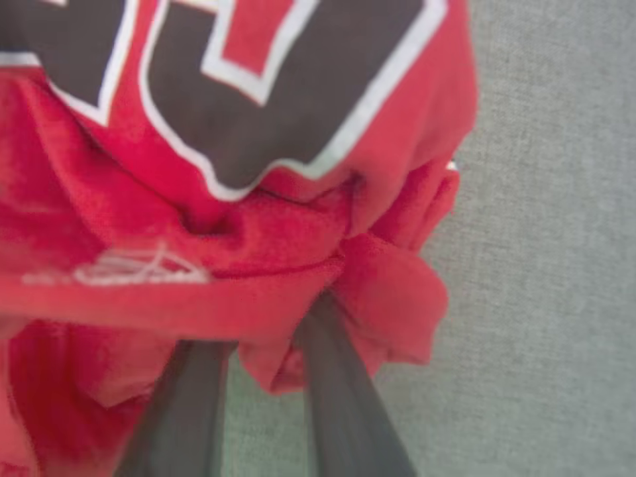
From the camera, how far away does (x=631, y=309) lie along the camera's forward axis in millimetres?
111

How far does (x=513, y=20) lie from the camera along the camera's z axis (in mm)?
106

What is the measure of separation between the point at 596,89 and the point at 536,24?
2.9 centimetres

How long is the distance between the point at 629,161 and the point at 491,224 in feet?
0.167

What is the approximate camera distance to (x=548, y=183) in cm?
10.7

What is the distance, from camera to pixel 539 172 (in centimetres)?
10.7

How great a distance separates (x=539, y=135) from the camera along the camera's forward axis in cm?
10.7

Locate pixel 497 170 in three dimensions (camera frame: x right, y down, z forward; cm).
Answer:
(5.5, -2.1, 10.6)

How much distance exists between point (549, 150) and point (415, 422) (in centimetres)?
9.6

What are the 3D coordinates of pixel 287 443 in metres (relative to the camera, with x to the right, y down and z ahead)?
(-0.010, 0.066, 0.105)

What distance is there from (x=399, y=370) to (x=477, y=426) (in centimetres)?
3.2

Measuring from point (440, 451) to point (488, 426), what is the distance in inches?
0.67

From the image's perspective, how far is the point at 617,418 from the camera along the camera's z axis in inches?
4.43

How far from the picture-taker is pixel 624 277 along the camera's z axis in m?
0.110

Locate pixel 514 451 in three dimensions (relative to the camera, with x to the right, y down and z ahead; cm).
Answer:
(6.3, 6.9, 11.0)

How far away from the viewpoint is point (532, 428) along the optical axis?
110 mm

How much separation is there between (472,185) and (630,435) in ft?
0.327

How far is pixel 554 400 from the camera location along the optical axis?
0.110 metres
